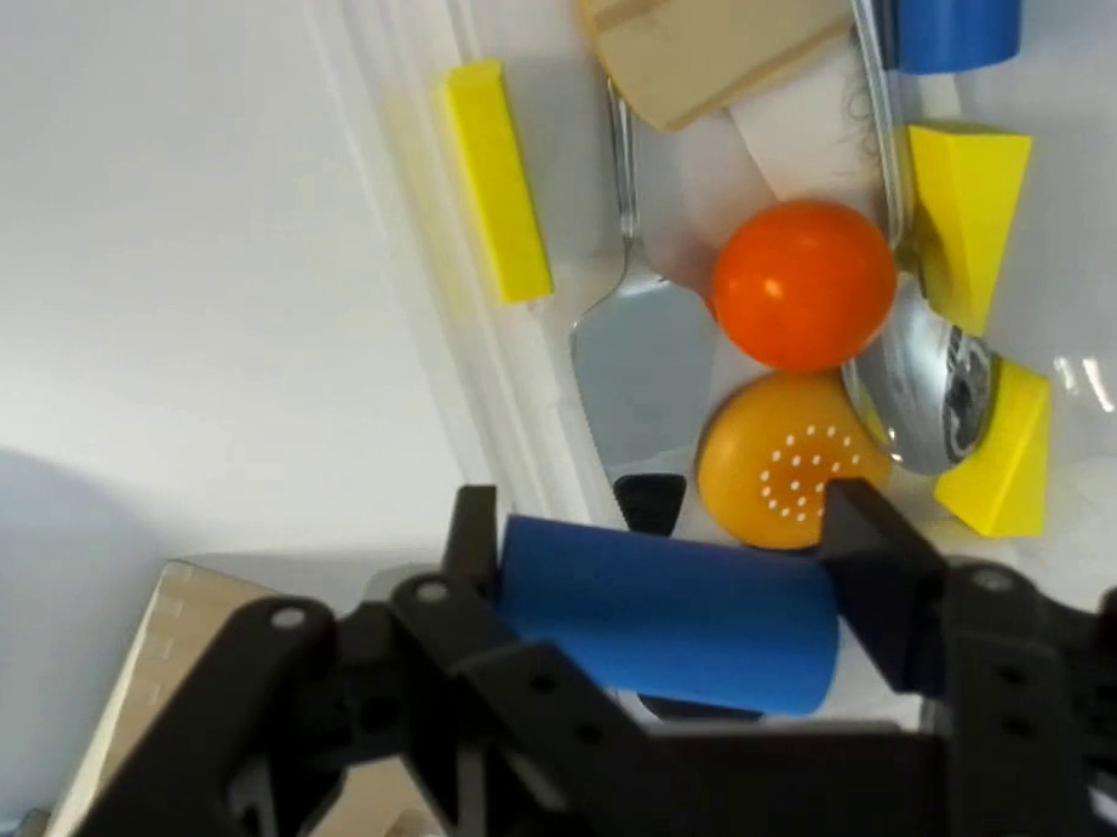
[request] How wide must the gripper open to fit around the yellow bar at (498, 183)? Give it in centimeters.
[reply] About 1.7cm, judging by the image.
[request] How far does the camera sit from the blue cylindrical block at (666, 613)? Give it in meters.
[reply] The blue cylindrical block at (666, 613) sits about 0.150m away.
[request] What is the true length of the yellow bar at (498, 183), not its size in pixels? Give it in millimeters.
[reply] 69mm.
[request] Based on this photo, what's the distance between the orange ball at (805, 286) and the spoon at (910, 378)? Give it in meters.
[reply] 0.063m or so.
